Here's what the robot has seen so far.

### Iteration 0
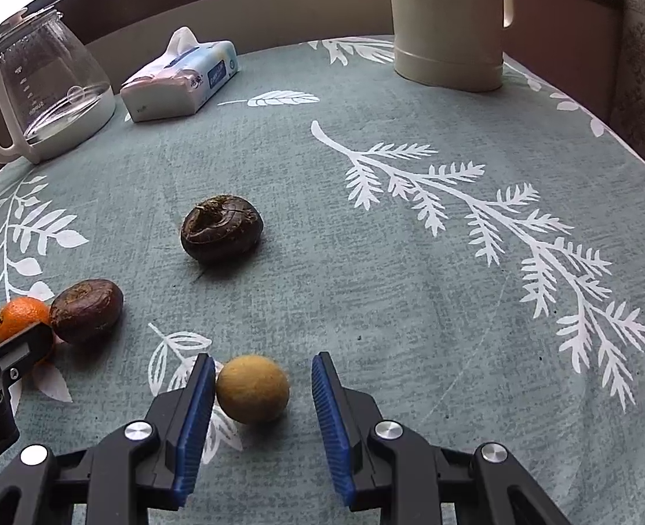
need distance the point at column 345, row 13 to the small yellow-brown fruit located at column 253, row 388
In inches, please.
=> 24.5
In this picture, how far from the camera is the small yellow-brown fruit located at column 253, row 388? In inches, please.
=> 4.4
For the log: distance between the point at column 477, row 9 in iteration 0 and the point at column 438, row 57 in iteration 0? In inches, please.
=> 2.7
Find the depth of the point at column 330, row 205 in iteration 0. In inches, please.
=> 8.0

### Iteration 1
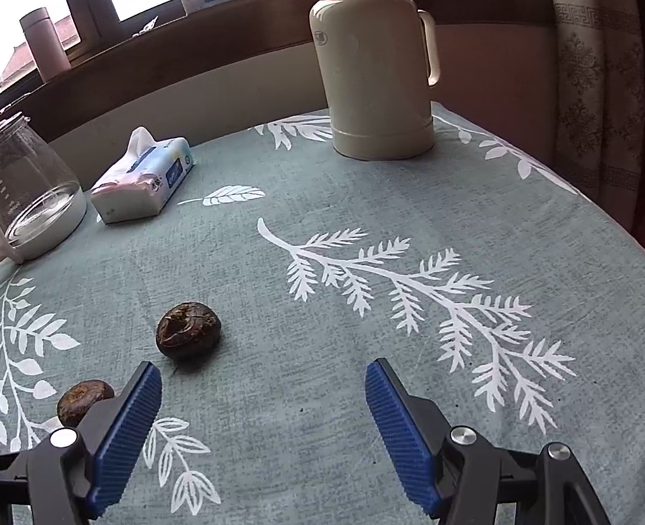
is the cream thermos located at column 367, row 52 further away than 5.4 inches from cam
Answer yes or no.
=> yes
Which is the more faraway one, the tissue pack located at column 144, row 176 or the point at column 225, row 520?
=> tissue pack located at column 144, row 176
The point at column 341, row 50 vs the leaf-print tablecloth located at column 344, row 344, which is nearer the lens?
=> leaf-print tablecloth located at column 344, row 344
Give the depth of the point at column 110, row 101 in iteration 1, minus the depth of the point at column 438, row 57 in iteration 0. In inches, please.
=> 9.2

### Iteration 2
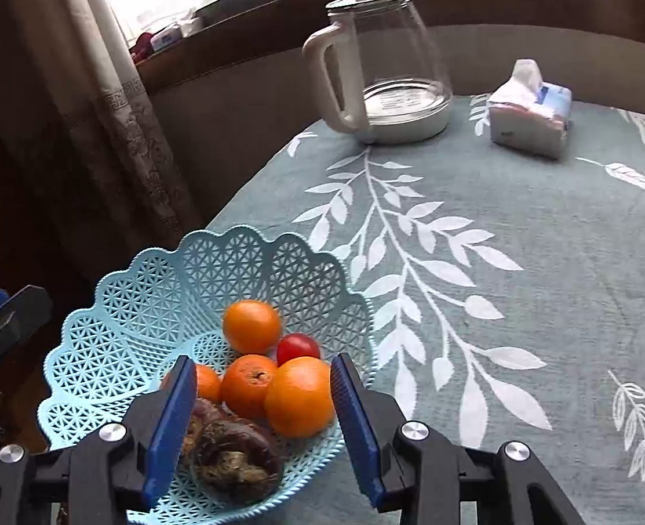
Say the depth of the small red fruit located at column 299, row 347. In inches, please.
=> 8.1

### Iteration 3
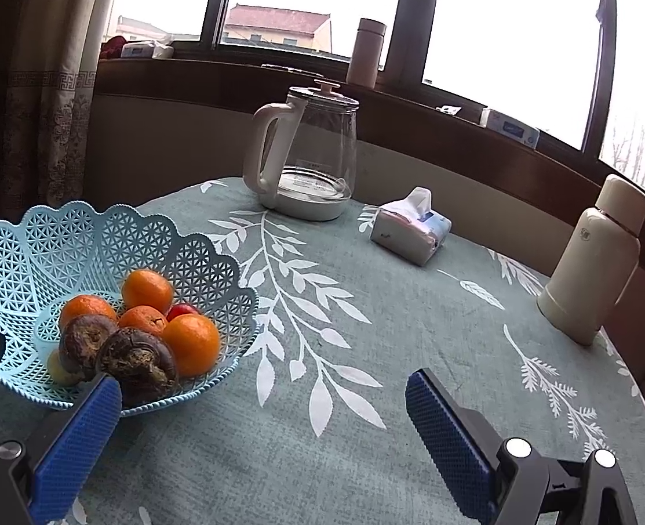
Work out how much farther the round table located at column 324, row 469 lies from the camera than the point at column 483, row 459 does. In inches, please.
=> 4.7
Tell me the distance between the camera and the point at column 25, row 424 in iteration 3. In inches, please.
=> 5.5
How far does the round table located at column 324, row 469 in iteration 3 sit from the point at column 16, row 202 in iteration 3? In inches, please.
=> 47.0
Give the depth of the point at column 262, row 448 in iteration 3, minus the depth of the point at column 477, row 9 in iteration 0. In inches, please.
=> -2.5
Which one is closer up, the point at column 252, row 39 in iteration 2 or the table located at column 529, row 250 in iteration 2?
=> table located at column 529, row 250 in iteration 2
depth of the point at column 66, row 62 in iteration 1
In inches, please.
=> 18.9
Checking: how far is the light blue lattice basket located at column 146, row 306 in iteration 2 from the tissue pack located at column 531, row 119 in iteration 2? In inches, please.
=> 16.8
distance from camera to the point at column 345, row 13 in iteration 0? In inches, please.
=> 20.1
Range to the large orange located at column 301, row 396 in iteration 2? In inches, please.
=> 6.4
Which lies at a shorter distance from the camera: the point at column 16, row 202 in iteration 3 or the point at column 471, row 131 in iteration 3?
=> point at column 471, row 131 in iteration 3
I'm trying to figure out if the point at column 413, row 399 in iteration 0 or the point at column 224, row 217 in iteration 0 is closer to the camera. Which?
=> point at column 413, row 399 in iteration 0
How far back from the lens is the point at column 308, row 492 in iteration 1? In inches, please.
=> 5.6
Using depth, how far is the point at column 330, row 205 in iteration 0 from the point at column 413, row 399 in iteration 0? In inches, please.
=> 4.6
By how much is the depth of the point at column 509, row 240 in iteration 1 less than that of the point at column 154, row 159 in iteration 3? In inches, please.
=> 24.1
